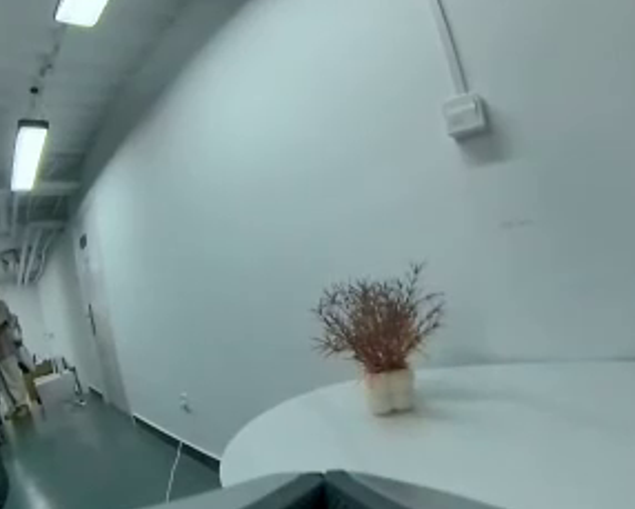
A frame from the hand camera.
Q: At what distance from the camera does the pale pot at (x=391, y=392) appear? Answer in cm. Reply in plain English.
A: It's 56 centimetres away.
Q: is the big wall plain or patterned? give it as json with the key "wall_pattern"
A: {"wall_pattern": "plain"}
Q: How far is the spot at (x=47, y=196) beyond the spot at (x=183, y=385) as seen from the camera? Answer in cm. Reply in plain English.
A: I'd say 152 centimetres.
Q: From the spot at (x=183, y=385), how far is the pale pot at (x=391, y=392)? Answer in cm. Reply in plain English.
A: The distance is about 165 centimetres.
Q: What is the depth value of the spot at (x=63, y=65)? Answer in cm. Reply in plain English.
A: 176 centimetres.
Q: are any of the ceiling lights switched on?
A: yes, they're lit
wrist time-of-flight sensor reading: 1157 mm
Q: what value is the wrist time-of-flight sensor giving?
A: the wrist time-of-flight sensor reads 1157 mm.
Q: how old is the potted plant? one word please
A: unknown
